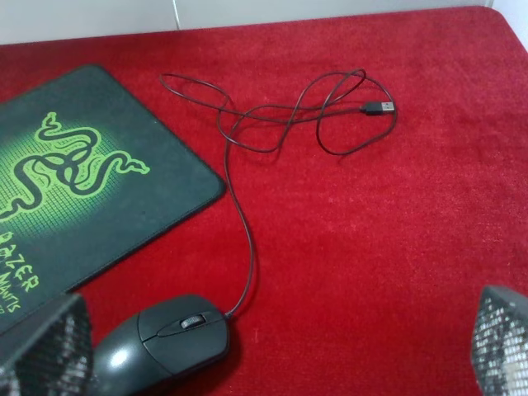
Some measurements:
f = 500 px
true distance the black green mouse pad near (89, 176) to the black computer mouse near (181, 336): 21.5cm
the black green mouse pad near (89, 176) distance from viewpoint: 48.7cm
